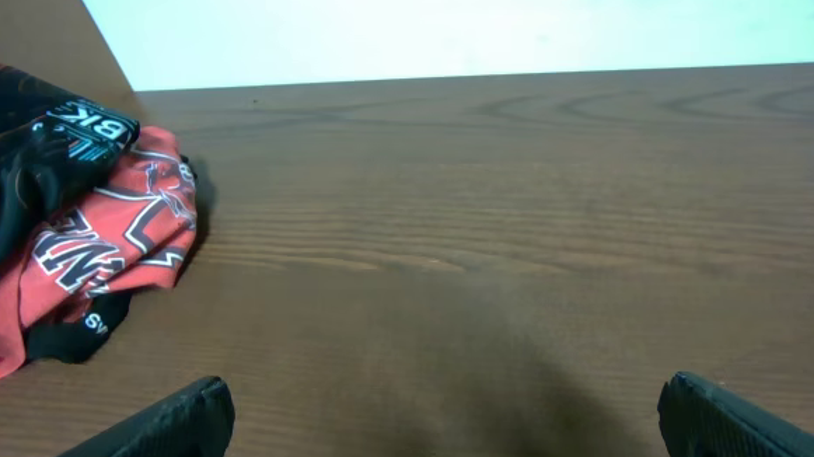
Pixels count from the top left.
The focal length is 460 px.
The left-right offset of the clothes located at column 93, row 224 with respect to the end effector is 25.9 cm to the left.
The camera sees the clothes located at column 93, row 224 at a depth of 33.0 cm.
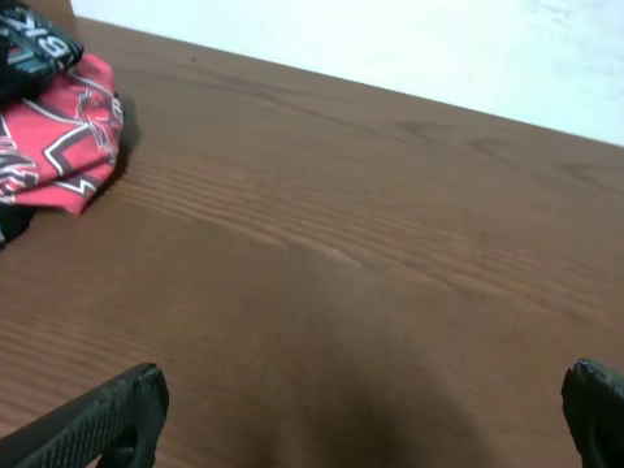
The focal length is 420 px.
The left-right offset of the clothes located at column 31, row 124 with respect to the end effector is 25.3 cm to the left.
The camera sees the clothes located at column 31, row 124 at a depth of 31.5 cm.
